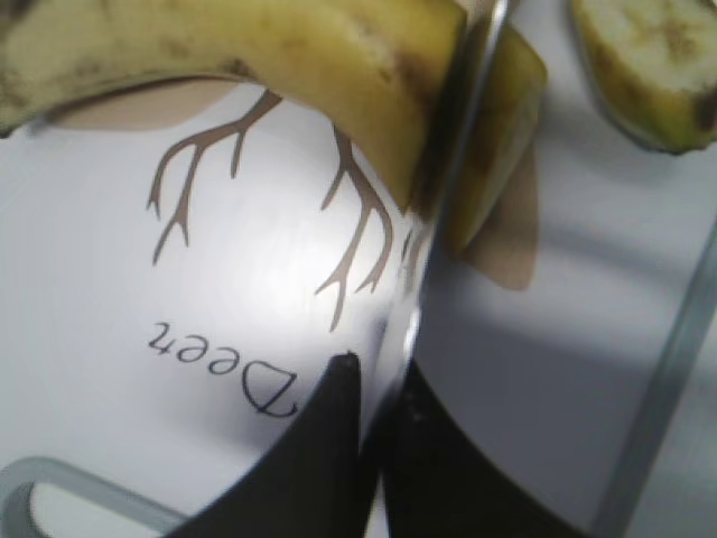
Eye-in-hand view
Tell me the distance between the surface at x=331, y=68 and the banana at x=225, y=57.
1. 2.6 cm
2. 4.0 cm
1.
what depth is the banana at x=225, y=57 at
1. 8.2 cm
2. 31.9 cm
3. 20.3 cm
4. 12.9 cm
4.
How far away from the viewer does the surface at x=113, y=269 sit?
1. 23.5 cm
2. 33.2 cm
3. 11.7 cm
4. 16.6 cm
4.
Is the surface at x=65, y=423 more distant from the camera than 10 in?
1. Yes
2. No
2.
